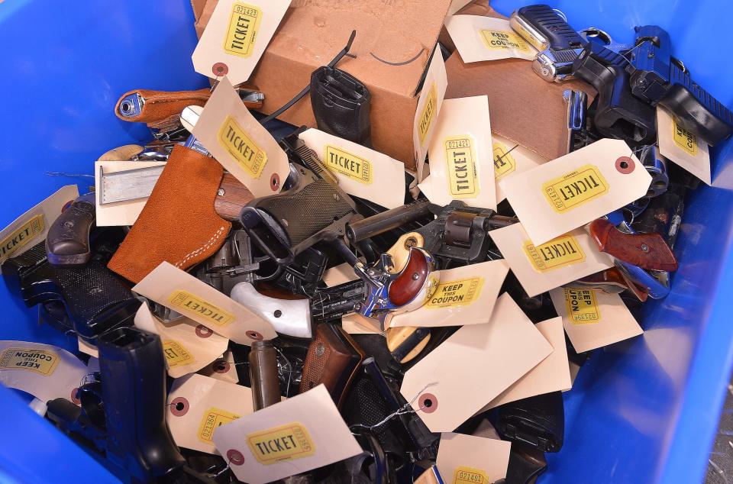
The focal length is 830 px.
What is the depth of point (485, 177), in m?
0.716
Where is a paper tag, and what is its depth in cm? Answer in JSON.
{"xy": [576, 188], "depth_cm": 67.6}
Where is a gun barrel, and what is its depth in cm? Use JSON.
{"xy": [387, 221], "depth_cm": 69.1}
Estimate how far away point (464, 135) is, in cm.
73.0
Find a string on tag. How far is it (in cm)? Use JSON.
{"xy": [396, 412], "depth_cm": 65.7}
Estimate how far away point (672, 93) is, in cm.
70.0
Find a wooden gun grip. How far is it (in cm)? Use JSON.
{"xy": [633, 246], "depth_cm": 64.7}
